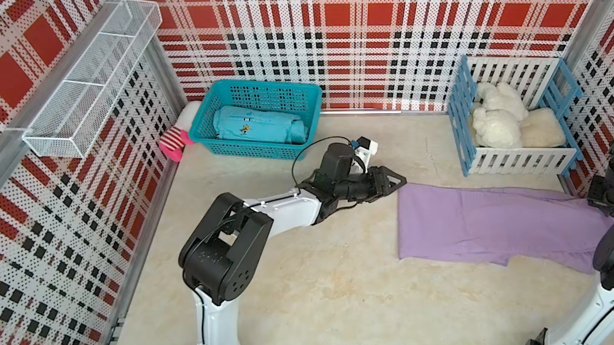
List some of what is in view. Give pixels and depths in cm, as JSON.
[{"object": "blue white slatted crate", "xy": [549, 83], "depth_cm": 115.2}, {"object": "folded teal garment", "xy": [266, 124], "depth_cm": 109.4}, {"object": "teal plastic basket", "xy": [265, 120], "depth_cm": 109.7}, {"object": "white fluffy plush toy", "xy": [500, 111], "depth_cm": 101.8}, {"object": "cream fluffy cushion", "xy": [541, 128], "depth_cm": 107.6}]
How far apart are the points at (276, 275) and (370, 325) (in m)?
0.248
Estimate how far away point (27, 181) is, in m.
0.666
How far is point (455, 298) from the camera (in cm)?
86.3
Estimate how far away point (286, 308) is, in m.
0.855
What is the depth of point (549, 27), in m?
1.038
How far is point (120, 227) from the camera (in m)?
0.940
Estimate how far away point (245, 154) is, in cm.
110.3
